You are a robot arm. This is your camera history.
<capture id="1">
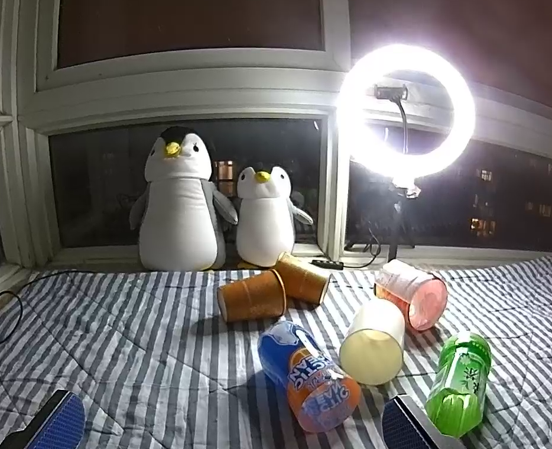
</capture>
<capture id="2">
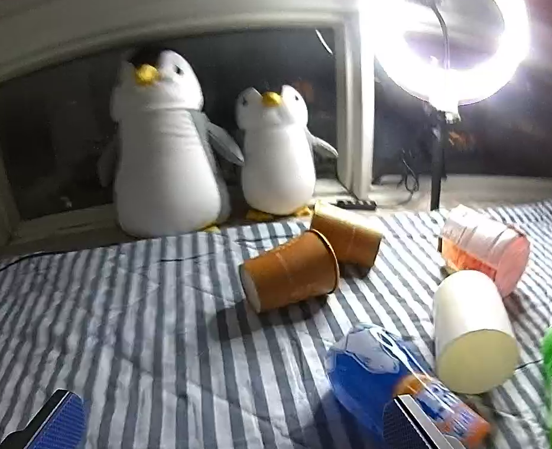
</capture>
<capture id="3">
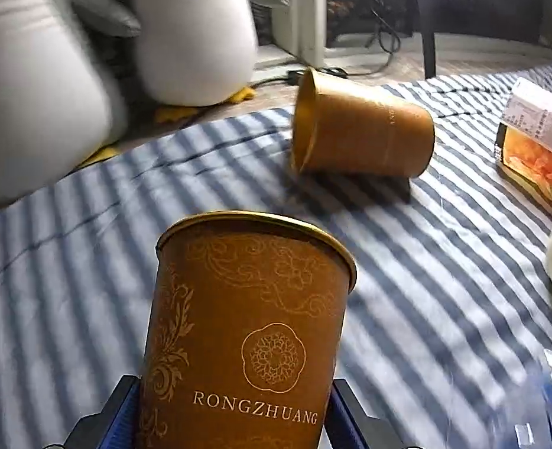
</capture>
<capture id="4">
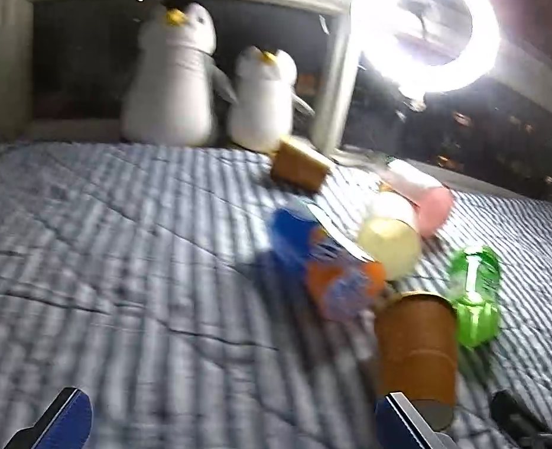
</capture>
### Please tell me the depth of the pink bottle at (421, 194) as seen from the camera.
Around 481 mm.

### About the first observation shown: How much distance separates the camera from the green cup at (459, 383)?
Around 302 mm.

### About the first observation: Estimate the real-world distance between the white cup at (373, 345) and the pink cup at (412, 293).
Around 143 mm.

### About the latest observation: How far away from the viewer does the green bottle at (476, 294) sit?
Around 306 mm.

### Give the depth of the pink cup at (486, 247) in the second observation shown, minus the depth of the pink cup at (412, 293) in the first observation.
-126 mm.

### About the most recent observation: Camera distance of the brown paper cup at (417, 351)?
Around 232 mm.

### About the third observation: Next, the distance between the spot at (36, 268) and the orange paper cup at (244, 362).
Around 183 mm.

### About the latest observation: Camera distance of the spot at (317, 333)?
Around 296 mm.

